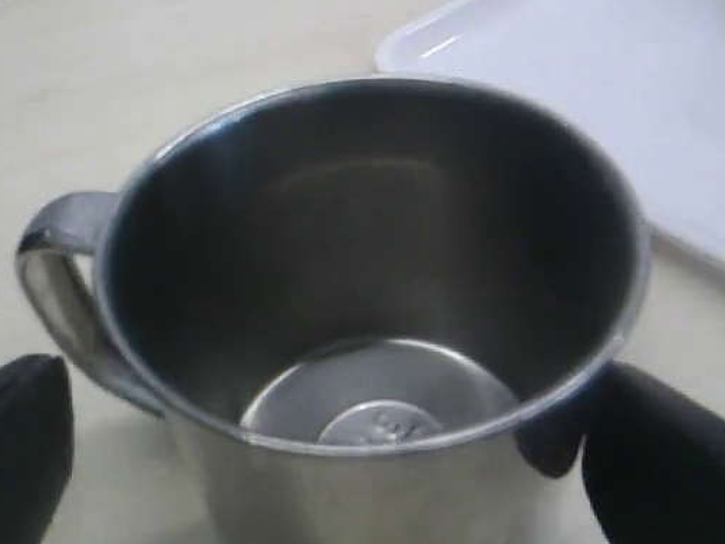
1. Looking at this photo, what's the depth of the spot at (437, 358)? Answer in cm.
17 centimeters.
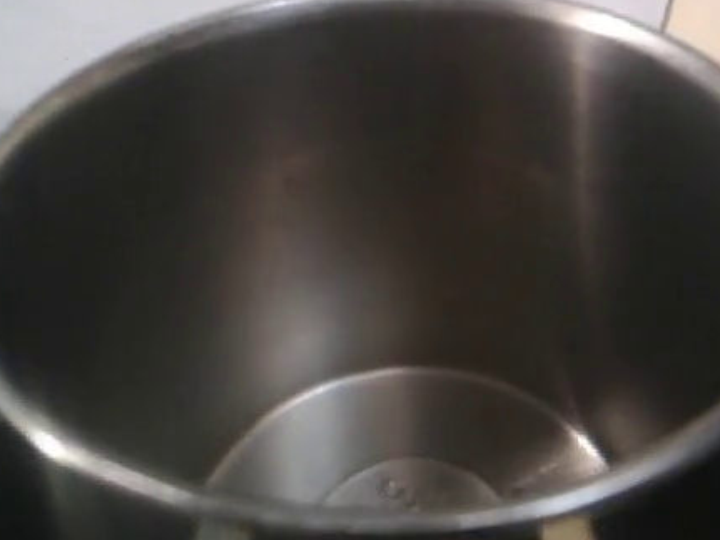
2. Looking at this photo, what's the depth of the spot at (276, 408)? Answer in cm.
15 centimeters.
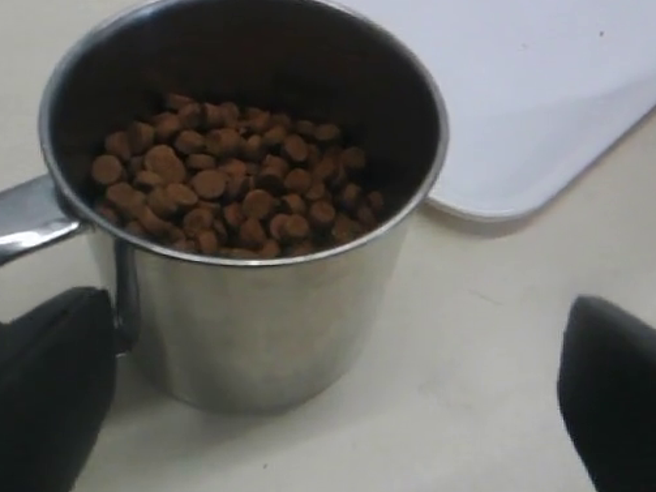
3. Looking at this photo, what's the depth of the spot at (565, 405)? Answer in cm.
12 centimeters.
